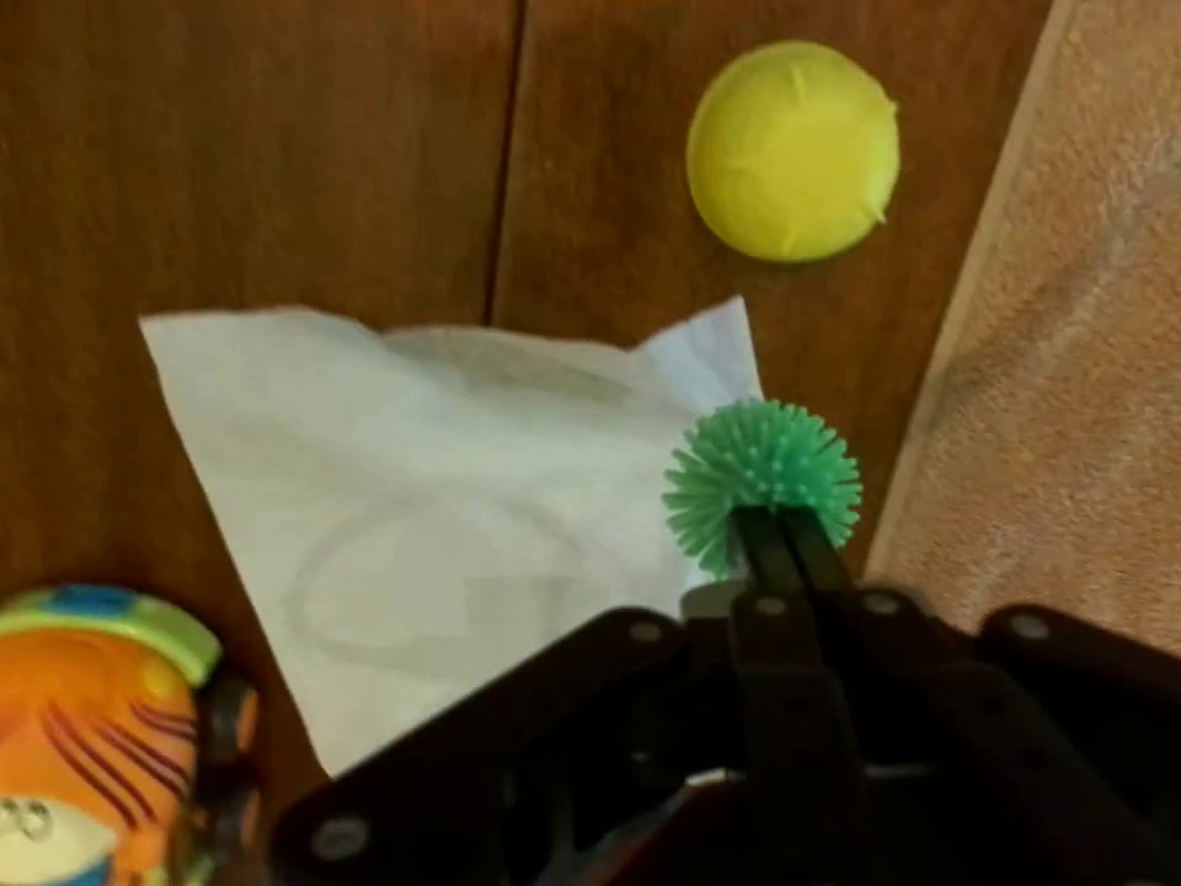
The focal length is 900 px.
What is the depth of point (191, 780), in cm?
29.2
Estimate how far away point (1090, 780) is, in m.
0.086
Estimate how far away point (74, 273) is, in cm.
26.7
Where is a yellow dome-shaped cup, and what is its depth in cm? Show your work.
Pixel: (792, 137)
Endpoints: (687, 151), (897, 151)
Size in pixels = 897 - 687 = 210 px
Real size: about 5.6 cm
Depth = focal length * real size / size in pixels = 900 * 5.6 / 210 = 24.0 cm
